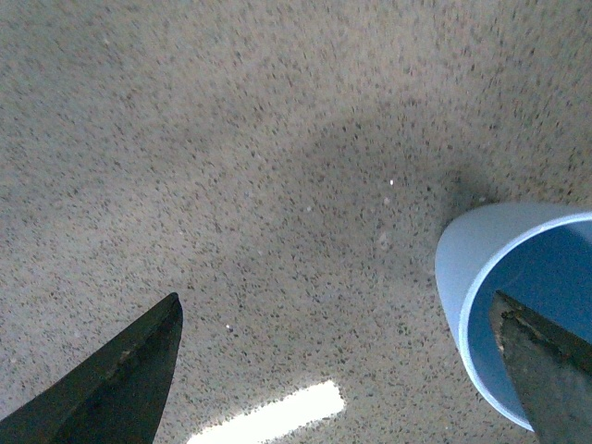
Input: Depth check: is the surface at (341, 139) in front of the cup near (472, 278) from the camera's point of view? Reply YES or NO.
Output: NO
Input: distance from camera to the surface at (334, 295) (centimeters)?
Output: Around 23.8cm
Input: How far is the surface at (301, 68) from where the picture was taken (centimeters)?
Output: Around 22.6cm
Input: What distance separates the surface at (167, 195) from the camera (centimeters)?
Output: Around 24.7cm
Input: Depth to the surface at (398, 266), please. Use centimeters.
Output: Around 23.0cm
